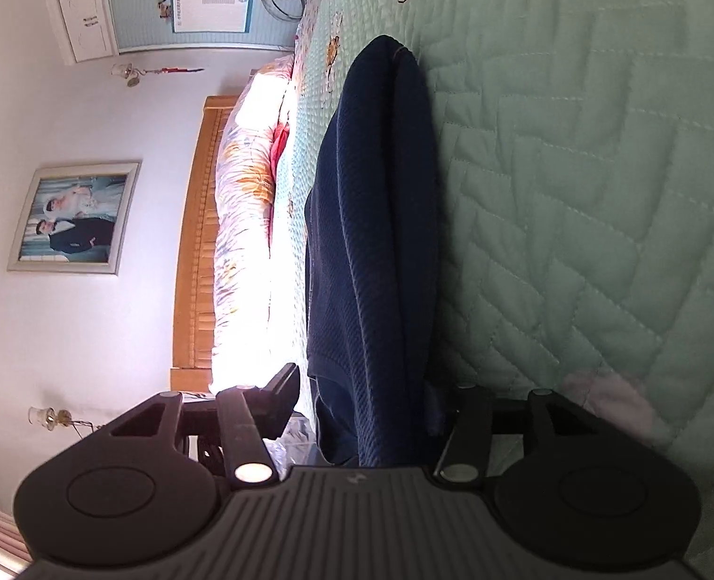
* **depth offset the wooden headboard located at 198,245 relative to the bedspread located at 584,216:** 1.53 m.
* **z offset the point at 92,146 from the point at 106,409:** 0.28 m.
* **depth to the point at 169,265:** 1.69 m.
* **estimated depth of the point at 181,314:** 1.52 m.
* **camera-to-point at 523,78 distance:** 0.09 m.
